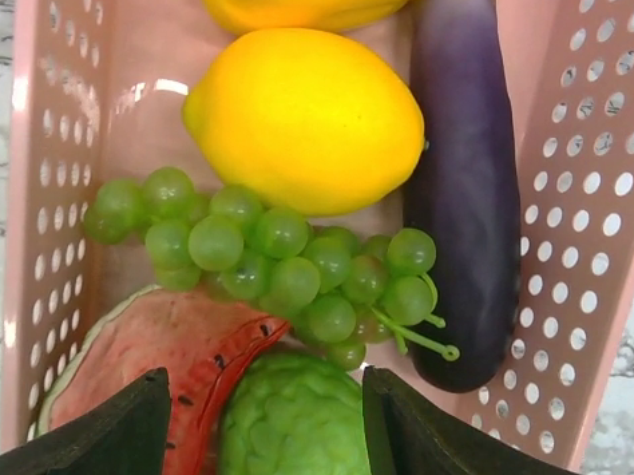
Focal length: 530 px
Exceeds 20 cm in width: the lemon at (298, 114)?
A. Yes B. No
B
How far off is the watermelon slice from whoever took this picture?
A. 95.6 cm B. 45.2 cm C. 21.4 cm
C
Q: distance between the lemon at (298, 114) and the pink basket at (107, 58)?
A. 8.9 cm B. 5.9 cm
A
